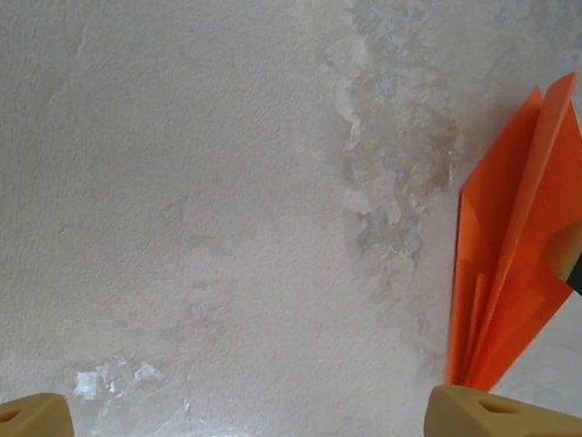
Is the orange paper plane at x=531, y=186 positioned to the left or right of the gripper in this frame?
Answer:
right
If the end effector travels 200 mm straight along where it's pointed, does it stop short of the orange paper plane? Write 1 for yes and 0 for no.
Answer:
0
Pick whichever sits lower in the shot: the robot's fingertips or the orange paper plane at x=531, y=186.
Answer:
the robot's fingertips
